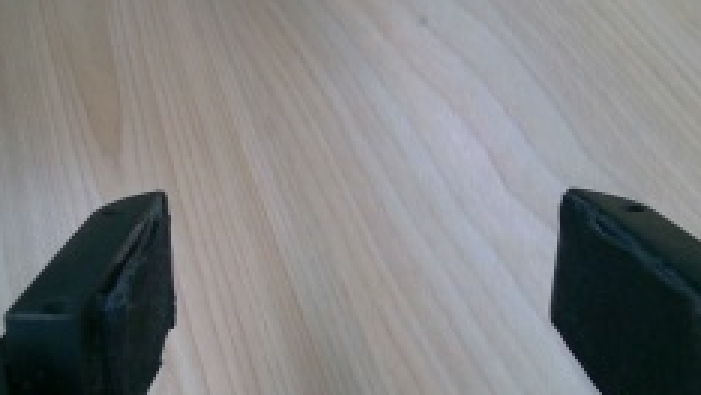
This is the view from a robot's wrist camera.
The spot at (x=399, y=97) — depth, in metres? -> 0.212 metres
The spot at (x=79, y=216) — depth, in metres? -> 0.192 metres
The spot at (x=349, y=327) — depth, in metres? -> 0.176 metres
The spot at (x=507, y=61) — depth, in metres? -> 0.218 metres
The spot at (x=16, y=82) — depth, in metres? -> 0.218 metres
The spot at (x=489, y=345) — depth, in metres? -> 0.173 metres
